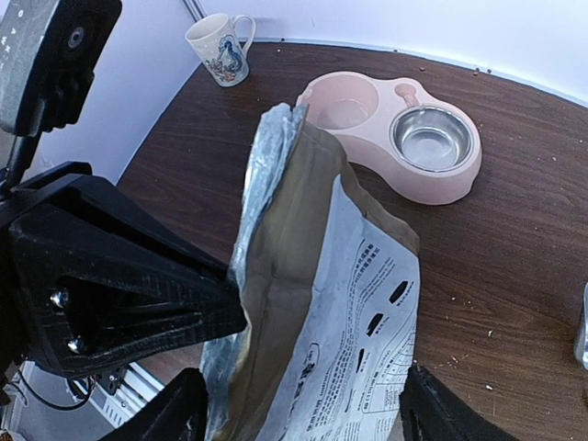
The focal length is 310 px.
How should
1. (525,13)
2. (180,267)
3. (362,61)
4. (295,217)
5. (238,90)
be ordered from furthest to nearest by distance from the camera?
(238,90)
(362,61)
(525,13)
(295,217)
(180,267)

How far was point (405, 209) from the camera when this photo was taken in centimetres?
41.0

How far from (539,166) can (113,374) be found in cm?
75.0

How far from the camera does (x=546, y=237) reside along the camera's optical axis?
0.34m

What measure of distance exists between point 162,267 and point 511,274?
407mm

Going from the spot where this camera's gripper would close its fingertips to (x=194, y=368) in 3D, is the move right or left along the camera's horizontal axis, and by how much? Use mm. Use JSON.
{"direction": "left", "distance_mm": 36}

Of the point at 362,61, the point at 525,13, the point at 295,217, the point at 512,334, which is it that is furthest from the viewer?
the point at 362,61

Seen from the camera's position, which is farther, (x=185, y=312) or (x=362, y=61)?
(x=362, y=61)

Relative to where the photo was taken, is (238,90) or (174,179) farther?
(238,90)

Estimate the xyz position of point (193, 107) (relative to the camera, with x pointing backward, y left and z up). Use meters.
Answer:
(-0.616, 0.225, 0.239)

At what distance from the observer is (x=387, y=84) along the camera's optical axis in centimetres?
44.5

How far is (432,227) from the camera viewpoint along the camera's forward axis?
1.281ft

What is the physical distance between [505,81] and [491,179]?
0.23m

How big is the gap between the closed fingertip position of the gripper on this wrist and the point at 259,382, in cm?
2.3

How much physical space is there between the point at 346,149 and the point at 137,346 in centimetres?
39.8

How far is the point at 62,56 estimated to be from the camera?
0.223 feet

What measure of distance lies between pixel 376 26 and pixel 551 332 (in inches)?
24.09

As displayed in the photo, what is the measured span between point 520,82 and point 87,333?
686 mm

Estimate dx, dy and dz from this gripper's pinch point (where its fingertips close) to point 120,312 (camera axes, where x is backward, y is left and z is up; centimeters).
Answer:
(-0.6, 6.6, 2.0)

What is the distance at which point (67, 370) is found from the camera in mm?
83

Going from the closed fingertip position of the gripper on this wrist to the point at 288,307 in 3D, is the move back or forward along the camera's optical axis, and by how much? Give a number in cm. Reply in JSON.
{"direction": "forward", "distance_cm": 2.8}

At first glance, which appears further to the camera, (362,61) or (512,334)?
(362,61)

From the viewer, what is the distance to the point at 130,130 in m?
0.61

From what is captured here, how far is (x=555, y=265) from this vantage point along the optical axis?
319mm

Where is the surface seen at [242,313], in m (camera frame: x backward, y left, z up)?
(-0.100, 0.019, -0.032)

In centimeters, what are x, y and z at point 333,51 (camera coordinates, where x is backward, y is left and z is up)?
(-58.4, -7.4, 34.7)

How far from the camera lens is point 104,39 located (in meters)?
0.08
